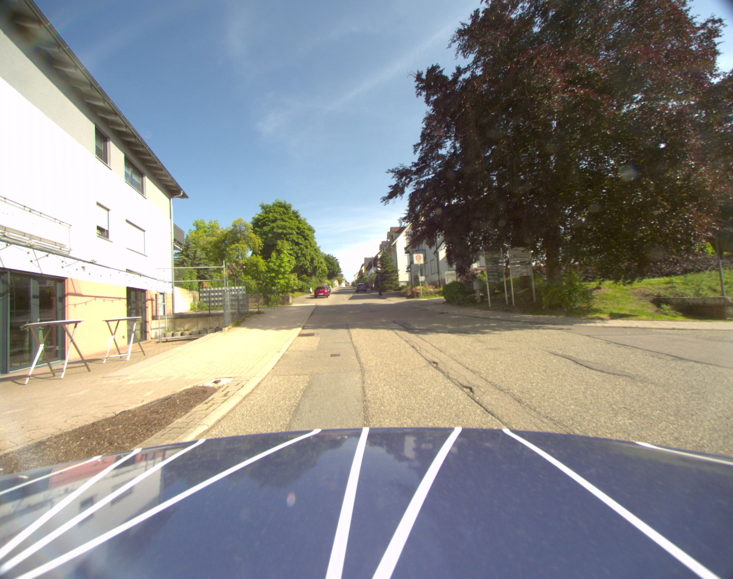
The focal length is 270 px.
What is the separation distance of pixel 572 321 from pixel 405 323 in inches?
239

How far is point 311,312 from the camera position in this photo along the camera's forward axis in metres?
16.2

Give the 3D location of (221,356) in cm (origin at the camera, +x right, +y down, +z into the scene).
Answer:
(-353, 163, 658)

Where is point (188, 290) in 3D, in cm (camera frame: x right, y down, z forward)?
(-1233, 6, 1882)

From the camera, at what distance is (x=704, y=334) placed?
24.7ft

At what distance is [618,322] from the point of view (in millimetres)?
9485

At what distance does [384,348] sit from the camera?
702 cm

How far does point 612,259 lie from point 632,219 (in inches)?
73.9

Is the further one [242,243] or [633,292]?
[242,243]

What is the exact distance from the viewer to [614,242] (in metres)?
9.49

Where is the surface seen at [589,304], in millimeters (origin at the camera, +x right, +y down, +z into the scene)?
(8564, 568, 10509)

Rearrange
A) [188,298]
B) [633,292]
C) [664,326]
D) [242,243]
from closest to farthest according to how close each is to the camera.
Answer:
[664,326] < [633,292] < [188,298] < [242,243]

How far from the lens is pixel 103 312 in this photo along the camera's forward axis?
9826mm

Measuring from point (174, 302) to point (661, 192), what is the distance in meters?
22.1

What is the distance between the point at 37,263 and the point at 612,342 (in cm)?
1505

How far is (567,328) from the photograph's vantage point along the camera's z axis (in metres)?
8.96

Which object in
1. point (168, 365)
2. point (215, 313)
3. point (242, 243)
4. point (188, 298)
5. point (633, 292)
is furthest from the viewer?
point (242, 243)

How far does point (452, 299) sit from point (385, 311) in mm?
3878

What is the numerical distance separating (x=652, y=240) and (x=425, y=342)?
8.32 m

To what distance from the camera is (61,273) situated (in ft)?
26.1

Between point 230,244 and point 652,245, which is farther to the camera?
point 230,244

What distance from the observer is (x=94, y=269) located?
805 centimetres

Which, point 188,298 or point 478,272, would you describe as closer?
point 188,298
